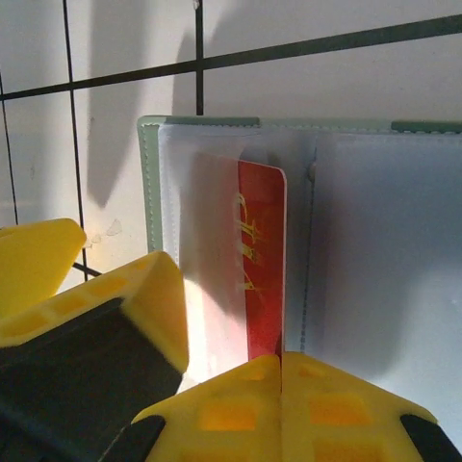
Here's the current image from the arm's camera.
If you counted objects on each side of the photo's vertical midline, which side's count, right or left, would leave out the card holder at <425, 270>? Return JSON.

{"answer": "left"}

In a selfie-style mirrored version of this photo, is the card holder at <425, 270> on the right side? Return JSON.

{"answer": "no"}

